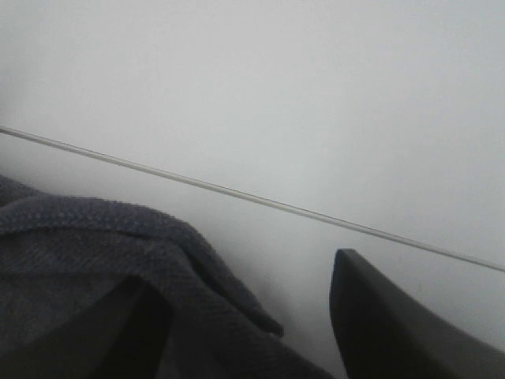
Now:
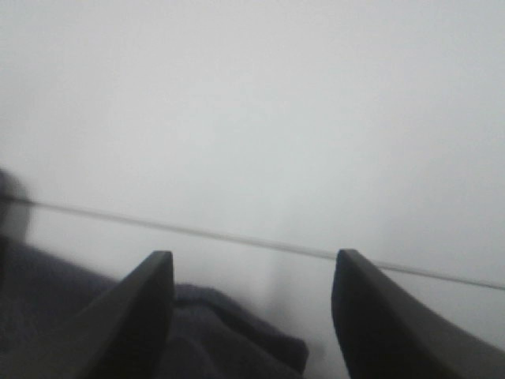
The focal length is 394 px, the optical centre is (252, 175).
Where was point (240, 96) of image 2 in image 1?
[229, 45]
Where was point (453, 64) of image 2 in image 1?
[453, 42]
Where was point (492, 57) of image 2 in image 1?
[492, 40]
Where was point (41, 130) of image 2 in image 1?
[5, 52]
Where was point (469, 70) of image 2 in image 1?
[468, 51]
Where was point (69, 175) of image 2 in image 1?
[32, 104]
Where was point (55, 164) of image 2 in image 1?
[17, 90]
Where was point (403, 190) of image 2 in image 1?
[387, 162]
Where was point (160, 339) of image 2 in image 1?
on the gripper
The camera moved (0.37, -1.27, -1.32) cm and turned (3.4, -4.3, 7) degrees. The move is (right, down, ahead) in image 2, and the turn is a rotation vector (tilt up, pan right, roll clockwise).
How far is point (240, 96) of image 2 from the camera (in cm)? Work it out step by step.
In image 1: (229, 45)
Lens distortion: small
With the camera's turn undone = (229, 45) rotated by (-3.4, 4.3, -7) degrees = (245, 73)
Disparity in y = 73 - 96 = -23 px
Pixels from centre = 73 - 175 = -102 px
Depth = (focal length × move down - pixels from centre × move ahead) / disparity = (394 × (-1.27) - (-102) × (-1.32)) / (-23) = (-500.38 - 134.64) / (-23) = -635.02 / (-23) = 27.6 cm
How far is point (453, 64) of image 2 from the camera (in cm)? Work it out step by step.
In image 1: (453, 42)
Lens distortion: small
With the camera's turn undone = (453, 42) rotated by (-3.4, 4.3, -7) degrees = (470, 37)
Disparity in y = 37 - 64 = -27 px
Pixels from centre = 37 - 175 = -138 px
Depth = (focal length × move down - pixels from centre × move ahead) / disparity = (394 × (-1.27) - (-138) × (-1.32)) / (-27) = (-500.38 - 182.16) / (-27) = -682.54 / (-27) = 25.3 cm
